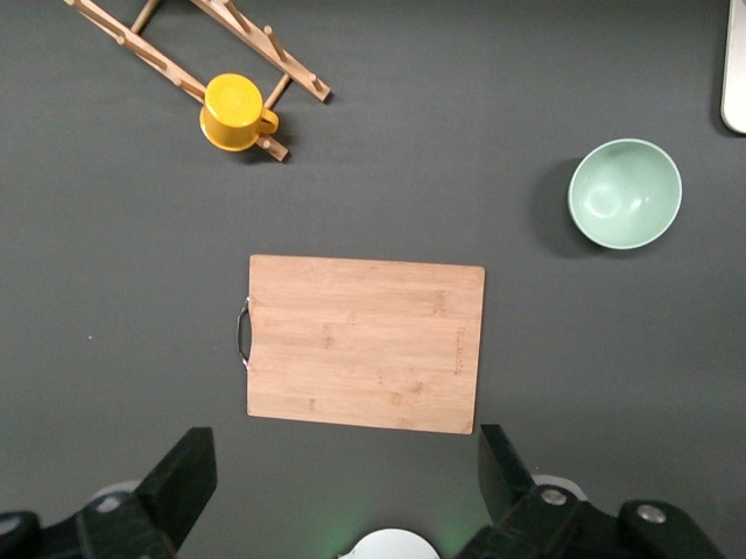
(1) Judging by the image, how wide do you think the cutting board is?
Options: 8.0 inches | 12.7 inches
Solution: 12.7 inches
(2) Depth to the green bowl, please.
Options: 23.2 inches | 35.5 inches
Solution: 23.2 inches
